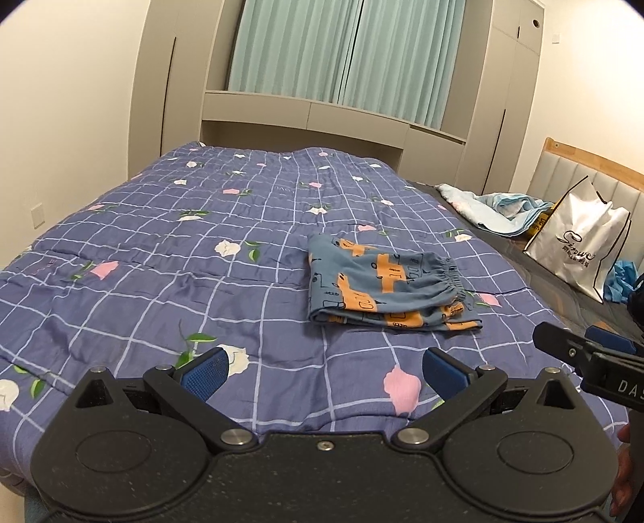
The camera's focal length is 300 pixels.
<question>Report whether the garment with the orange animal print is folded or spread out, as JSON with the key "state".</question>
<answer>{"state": "folded"}</answer>
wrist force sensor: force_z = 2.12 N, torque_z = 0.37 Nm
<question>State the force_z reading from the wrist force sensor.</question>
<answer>2.12 N</answer>
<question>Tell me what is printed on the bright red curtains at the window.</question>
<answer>The curtains are pale teal, not red, and look plain.</answer>
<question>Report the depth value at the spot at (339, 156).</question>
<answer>131.9 cm</answer>
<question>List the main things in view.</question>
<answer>A bed with a checked quilt, a folded patterned garment, curtains, built-in cabinets, a white bag with dark handles, some blue cloths and a black gripper are in view.</answer>
